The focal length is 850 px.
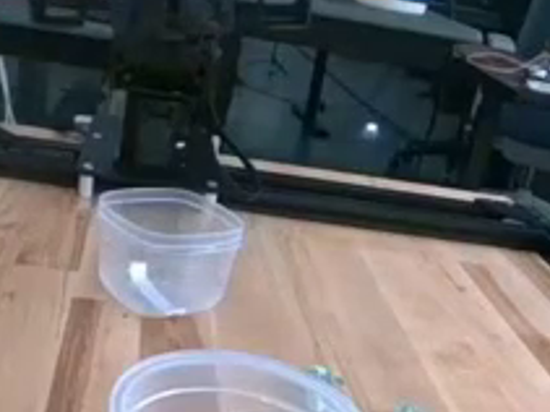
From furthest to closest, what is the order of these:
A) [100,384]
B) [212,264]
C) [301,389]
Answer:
[212,264] > [100,384] > [301,389]

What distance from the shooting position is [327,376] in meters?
0.495

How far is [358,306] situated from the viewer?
2.009 feet

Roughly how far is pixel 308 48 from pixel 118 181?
2.111ft

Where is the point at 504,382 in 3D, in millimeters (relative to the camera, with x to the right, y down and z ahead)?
(144, 112, 541)

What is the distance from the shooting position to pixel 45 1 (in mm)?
569

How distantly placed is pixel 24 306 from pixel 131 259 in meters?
0.072

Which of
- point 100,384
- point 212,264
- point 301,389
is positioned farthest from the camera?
point 212,264

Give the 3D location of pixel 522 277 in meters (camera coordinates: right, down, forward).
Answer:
(0.207, 0.063, 0.736)

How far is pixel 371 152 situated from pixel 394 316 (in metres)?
3.222

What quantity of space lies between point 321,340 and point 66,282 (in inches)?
6.81

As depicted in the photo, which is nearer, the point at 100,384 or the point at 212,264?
the point at 100,384

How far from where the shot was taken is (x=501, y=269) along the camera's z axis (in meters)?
0.748

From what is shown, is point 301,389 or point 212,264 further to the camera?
point 212,264

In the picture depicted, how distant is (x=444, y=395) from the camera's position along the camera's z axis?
509 millimetres

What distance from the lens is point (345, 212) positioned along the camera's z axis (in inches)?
31.05

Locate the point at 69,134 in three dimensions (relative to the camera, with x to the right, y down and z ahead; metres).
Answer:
(-0.210, -0.071, 0.858)

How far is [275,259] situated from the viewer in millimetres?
666

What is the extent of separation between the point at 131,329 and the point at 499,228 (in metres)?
0.431

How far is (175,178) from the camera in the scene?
2.370 feet

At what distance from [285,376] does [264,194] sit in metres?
0.418

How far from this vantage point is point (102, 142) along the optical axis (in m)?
0.764
